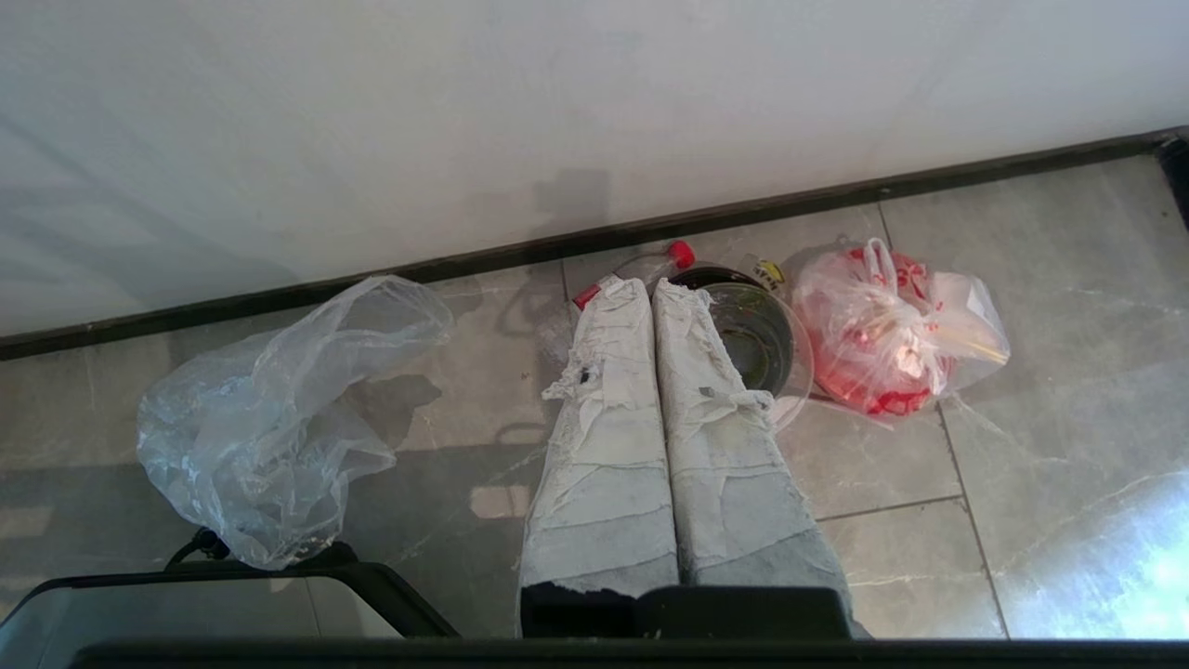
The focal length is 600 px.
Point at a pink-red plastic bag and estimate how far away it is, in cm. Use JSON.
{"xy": [892, 338], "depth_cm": 60.9}
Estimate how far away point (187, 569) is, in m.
0.460
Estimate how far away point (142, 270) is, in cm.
63.2
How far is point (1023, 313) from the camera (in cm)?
71.2
